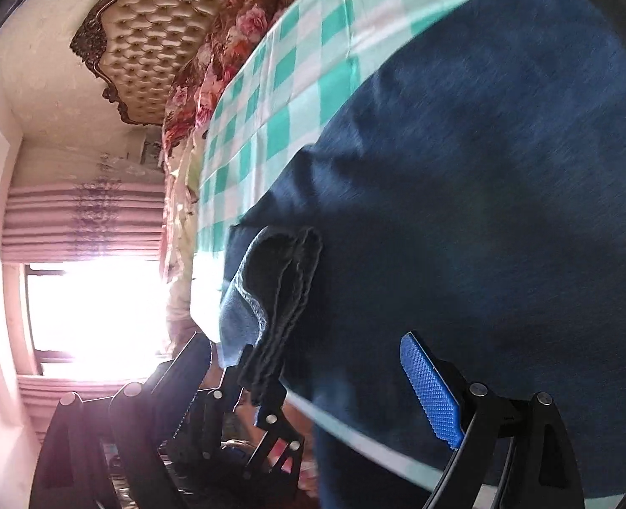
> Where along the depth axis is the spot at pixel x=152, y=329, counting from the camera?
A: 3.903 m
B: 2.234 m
B
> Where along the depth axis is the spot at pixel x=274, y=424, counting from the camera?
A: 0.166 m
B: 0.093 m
A
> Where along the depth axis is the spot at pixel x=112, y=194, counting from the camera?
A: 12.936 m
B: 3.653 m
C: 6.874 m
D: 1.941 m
D
